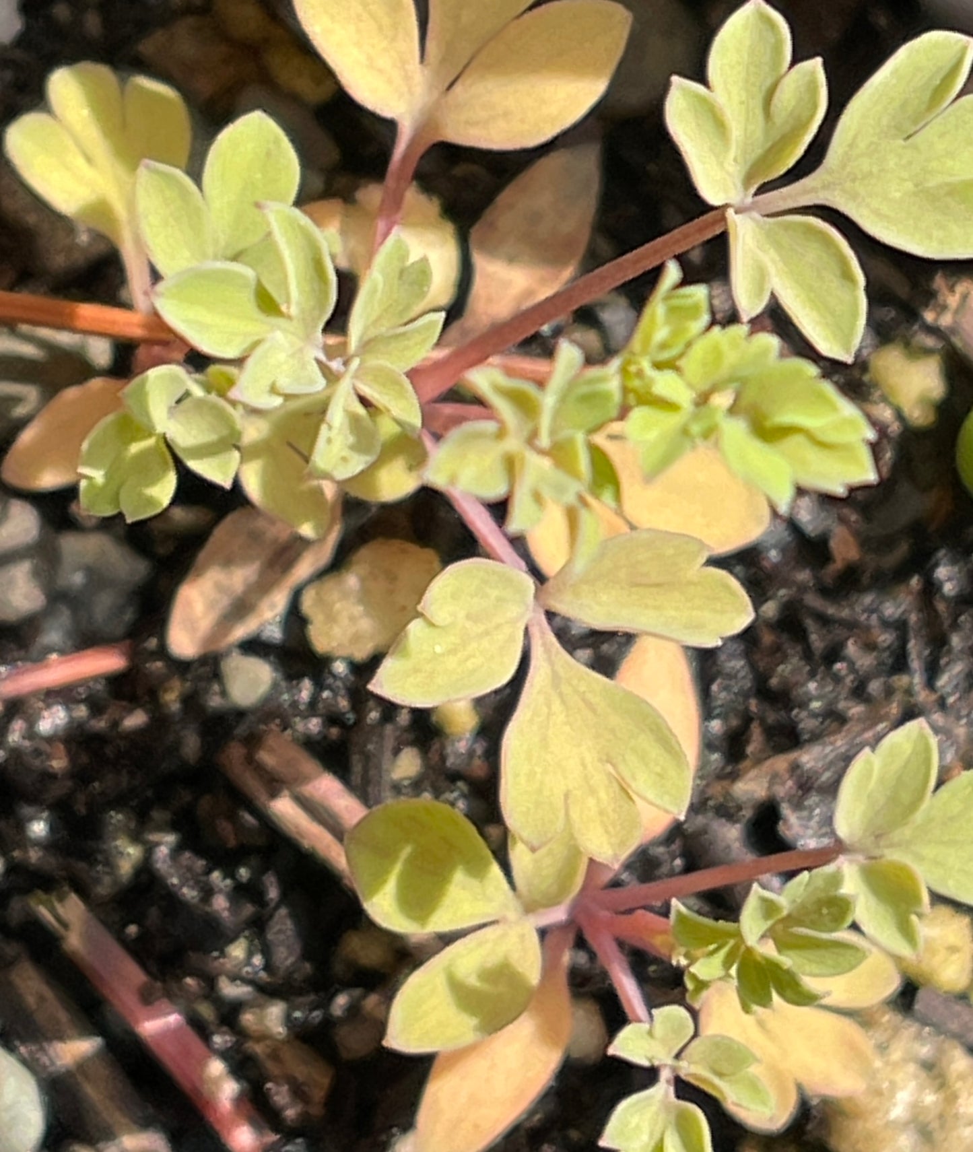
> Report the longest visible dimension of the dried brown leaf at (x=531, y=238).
1.9 cm
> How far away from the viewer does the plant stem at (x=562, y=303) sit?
12.2 cm
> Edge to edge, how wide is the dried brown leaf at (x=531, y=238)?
0.8 cm
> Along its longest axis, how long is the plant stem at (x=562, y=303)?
2.4 cm
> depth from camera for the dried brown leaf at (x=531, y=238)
14.4 cm
